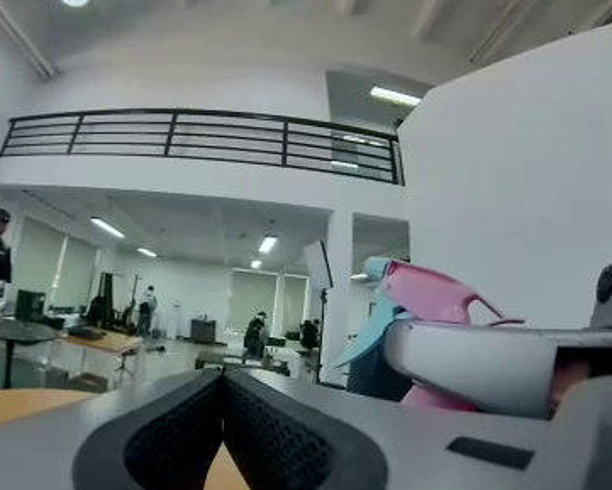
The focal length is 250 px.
Query: Compare the point at [424, 139] with the point at [350, 150]: which one is closer to the camera?
Result: point at [424, 139]
Query: Please estimate how far the point at [321, 114] lies from the point at [424, 139]. (Unit: meters) Digits only.
Result: 1.2
Query: How far away from the viewer does the point at [260, 48] sit, in meters? Digits only.
Result: 2.9
Query: Tell me how far it is between the point at [409, 117] and the point at [260, 48]. (Unit: meters) Digits only.
Result: 2.0
Query: From the camera, how far is the point at [409, 117], in meters? Digits only.
Result: 2.8
Query: Estimate the distance between the camera and the point at [27, 217]. (Unit: meters) Digits only.
Result: 2.4
